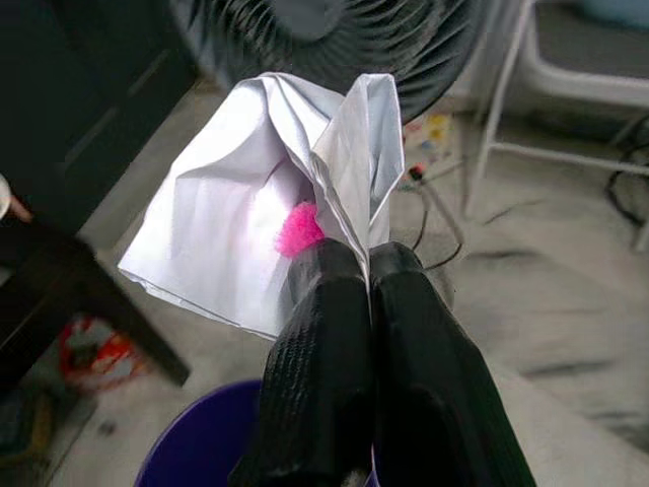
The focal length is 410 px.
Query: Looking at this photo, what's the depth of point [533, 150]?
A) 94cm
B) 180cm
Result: A
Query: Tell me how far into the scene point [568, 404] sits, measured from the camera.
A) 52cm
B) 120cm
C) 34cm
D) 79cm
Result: D
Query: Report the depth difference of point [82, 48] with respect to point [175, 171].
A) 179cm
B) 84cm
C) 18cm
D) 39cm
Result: B
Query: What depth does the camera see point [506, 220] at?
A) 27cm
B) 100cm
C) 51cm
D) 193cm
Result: B
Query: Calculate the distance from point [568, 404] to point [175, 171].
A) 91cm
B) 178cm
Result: A
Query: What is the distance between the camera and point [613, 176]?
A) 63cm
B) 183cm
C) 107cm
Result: C
